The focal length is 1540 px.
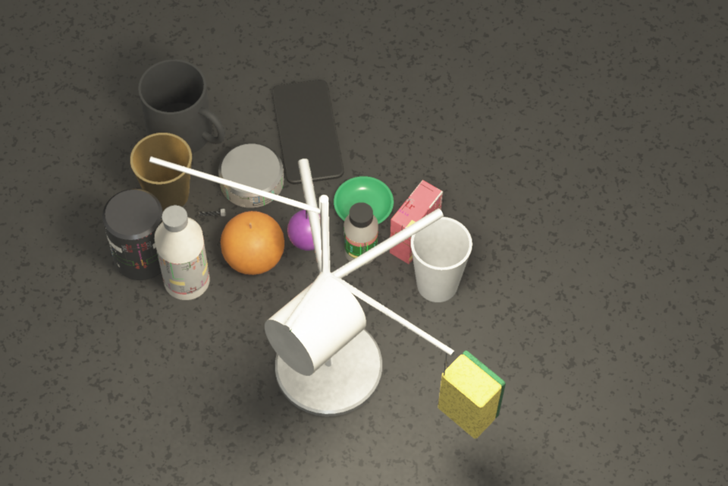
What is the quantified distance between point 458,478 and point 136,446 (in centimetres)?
39.0

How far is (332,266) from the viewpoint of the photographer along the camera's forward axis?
6.523ft

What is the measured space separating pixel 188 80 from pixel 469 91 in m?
0.39

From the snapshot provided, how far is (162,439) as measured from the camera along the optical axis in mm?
1865

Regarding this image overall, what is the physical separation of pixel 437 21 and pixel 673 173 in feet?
1.32

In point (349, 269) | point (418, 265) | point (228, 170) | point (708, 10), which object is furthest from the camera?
point (708, 10)

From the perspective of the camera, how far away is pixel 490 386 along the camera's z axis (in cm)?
164.8

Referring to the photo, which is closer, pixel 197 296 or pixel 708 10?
pixel 197 296

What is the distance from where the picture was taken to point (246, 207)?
2.03 metres

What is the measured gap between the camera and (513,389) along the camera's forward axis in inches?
74.87

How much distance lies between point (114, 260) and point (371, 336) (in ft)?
1.12

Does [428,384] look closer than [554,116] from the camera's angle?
Yes

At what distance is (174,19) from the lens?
2190 millimetres

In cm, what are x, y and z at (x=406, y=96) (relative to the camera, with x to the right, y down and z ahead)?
(5.9, -20.2, 212.5)

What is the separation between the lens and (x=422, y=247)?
193.5 centimetres

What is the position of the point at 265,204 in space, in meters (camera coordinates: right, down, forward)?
(-0.131, -0.051, 2.028)

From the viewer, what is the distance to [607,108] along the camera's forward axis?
2117mm
